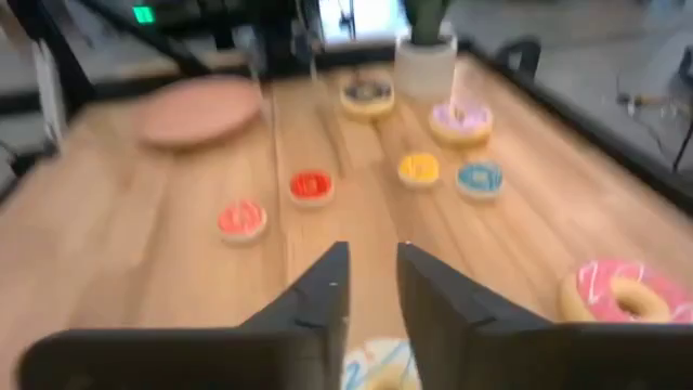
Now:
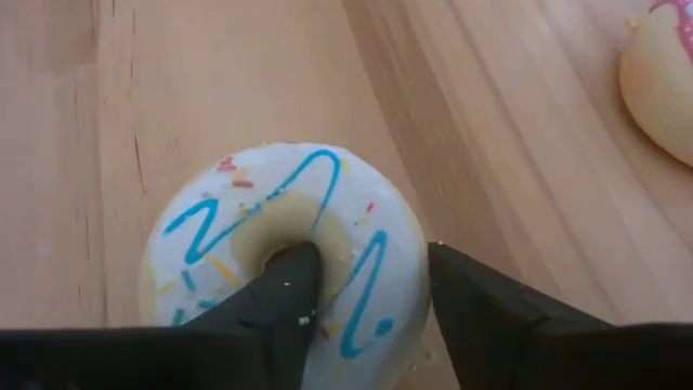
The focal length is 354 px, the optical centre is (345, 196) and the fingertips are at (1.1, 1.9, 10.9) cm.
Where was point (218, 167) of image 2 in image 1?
[360, 349]
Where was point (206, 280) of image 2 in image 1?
out of view
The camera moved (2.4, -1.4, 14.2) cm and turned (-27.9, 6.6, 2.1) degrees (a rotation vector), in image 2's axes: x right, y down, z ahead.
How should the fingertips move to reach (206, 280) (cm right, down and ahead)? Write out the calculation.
Same point in image 1: out of view, so can't triangulate
Estimated depth ≈ 9.5 cm
Right of the camera = (x - centre x) × depth / focal length = (206 - 345) × 9.5 / 354 = -3.7 cm
Down from the camera = (y - centre y) × depth / focal length = (280 - 196) × 9.5 / 354 = 2.3 cm
Offset = (right, down, depth) - fingertips = (-3.7, 2.3, 9.5) - (1.1, 1.9, 10.9) = (-4.8, 0.4, -1.4) cm
Between the fingers? maybe
